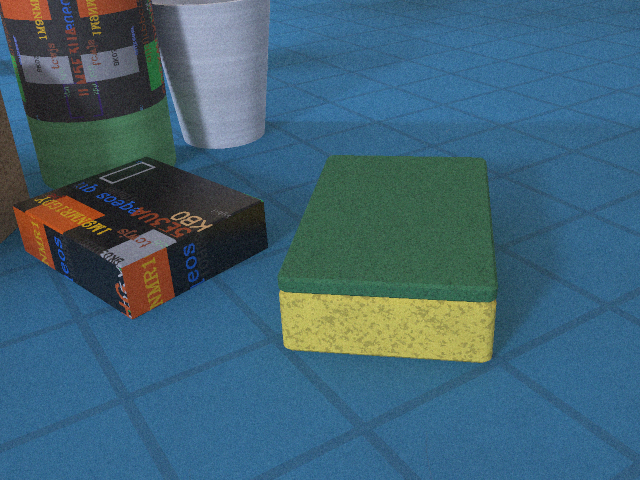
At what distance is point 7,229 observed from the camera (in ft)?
1.10

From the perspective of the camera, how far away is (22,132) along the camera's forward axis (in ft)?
1.55

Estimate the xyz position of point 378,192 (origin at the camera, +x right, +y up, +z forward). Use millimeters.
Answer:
(24, 19, 286)

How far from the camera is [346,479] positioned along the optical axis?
0.20 metres

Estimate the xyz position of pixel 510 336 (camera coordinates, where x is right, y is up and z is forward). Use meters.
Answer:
(0.067, -0.034, 0.248)

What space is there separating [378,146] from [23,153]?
22.0 cm

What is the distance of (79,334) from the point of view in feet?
0.86

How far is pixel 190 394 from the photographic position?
9.03 inches

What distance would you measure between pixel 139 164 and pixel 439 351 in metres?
0.18

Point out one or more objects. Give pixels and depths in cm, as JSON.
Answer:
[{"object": "box", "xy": [142, 232], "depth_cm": 28.0}]

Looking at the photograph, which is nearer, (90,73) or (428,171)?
(428,171)

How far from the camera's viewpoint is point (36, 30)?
1.106ft

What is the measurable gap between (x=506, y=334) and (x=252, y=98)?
0.23 meters

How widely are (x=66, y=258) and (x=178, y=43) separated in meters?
0.16

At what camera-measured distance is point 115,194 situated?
31.4 cm

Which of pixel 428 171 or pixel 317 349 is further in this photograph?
pixel 428 171

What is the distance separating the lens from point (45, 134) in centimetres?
36.7

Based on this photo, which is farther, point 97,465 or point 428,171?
point 428,171
